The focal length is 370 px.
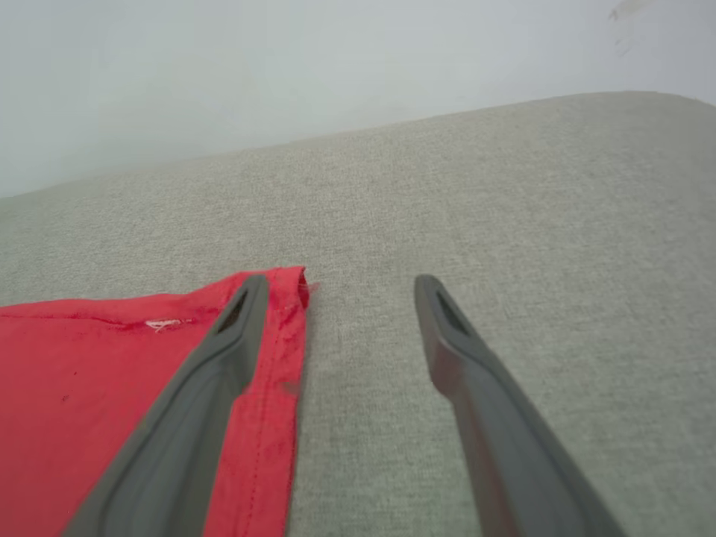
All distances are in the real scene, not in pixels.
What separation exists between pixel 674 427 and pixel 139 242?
29.6cm

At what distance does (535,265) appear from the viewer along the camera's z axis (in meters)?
0.186

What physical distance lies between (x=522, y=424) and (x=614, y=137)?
282 mm

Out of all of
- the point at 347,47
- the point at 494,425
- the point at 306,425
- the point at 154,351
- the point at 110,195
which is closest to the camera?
the point at 494,425

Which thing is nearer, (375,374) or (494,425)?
(494,425)

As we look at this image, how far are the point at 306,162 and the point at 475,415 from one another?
0.870 feet

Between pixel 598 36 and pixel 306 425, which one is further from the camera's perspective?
pixel 598 36

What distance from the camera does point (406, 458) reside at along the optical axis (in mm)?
133

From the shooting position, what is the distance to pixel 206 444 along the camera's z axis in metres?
0.065

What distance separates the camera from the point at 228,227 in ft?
0.780

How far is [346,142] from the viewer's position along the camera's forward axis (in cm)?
32.0

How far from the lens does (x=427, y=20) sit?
0.425m

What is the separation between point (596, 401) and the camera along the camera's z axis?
14.0 cm

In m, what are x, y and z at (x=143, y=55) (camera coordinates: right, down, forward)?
(-0.270, -0.269, 0.431)

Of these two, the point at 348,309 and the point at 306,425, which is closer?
the point at 306,425

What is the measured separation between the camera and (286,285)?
0.173 m

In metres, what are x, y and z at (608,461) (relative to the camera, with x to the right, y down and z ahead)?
(0.086, 0.066, 0.127)

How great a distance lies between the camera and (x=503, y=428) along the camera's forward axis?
0.065 meters

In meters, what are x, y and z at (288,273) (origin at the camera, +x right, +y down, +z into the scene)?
(-0.034, 0.002, 0.176)

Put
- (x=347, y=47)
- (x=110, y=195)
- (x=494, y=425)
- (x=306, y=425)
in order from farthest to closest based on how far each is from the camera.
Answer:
(x=347, y=47), (x=110, y=195), (x=306, y=425), (x=494, y=425)

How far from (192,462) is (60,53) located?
1.935 feet

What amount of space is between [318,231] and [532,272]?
0.390 feet

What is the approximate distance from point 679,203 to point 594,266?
0.079 metres
